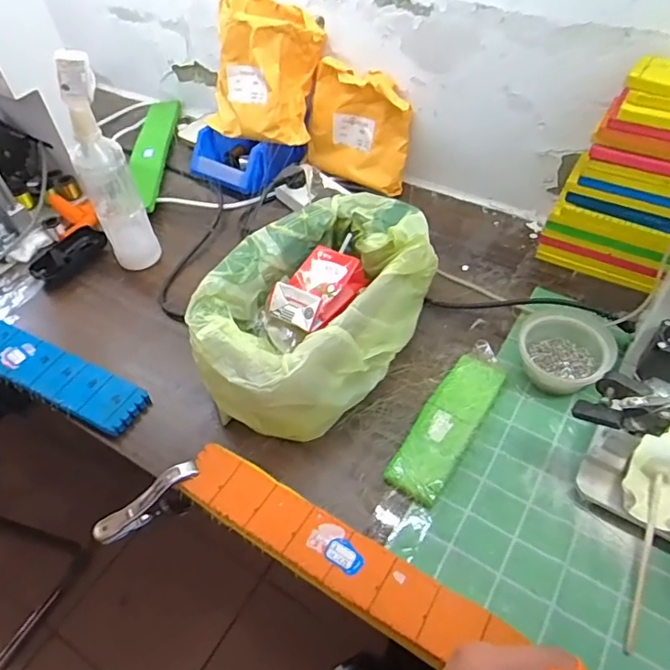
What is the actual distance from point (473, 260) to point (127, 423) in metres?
0.49

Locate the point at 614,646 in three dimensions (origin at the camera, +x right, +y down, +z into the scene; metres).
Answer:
(0.226, 0.251, 0.425)

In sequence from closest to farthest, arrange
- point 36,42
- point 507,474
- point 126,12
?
1. point 507,474
2. point 36,42
3. point 126,12

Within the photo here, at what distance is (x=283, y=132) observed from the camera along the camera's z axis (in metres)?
0.80

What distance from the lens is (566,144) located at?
67.1cm

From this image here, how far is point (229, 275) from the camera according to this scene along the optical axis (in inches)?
22.22

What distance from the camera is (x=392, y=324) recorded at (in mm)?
586

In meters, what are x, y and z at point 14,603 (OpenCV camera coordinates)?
(-0.697, 0.583, 1.143)

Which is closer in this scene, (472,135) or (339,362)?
(339,362)

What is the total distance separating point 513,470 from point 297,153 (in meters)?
0.62

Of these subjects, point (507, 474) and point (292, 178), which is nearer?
point (507, 474)

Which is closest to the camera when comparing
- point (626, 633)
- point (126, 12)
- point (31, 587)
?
point (626, 633)

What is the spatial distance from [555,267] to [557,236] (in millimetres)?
41

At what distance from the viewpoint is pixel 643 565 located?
1.495ft

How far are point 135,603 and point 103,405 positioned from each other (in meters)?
0.68

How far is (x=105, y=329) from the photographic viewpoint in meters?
0.71

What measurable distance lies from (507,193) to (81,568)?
110.9cm

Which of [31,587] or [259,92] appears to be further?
[31,587]

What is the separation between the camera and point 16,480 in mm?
1498

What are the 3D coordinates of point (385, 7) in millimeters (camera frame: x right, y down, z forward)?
(67, -431, 693)

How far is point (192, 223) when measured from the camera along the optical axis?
0.80 metres

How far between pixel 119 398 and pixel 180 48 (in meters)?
0.67

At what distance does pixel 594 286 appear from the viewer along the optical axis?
671mm
